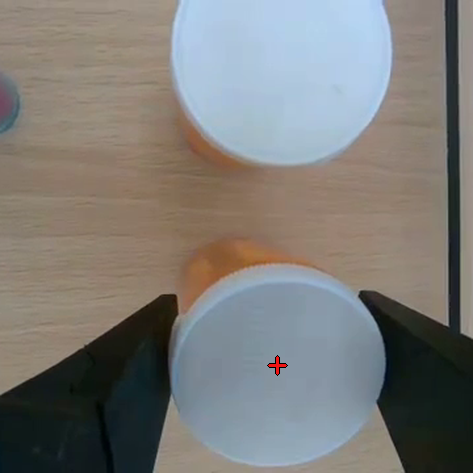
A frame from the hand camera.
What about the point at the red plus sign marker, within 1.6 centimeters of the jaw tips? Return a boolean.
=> false
